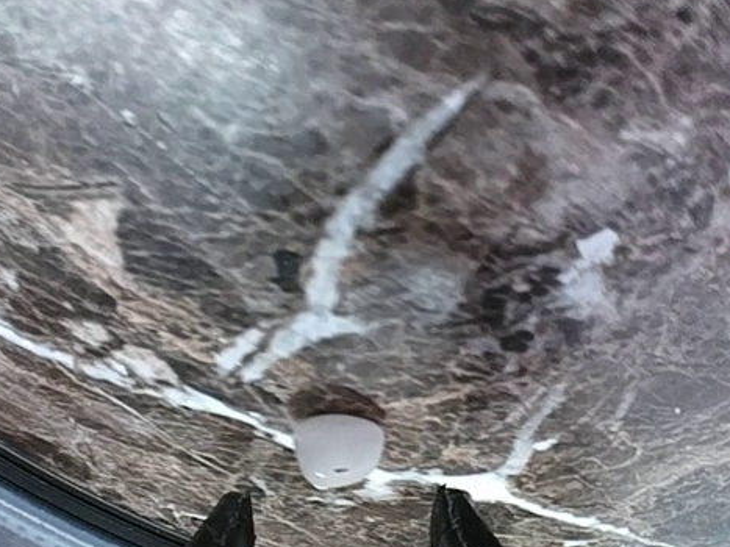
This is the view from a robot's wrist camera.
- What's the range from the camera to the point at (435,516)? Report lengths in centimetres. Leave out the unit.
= 9.5
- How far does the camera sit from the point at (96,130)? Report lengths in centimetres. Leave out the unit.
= 6.8
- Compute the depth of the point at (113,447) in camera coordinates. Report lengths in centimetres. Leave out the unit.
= 13.4
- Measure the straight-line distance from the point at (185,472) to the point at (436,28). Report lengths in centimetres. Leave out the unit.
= 13.0
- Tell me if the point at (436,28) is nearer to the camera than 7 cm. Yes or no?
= Yes
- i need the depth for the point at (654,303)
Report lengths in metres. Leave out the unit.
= 0.080
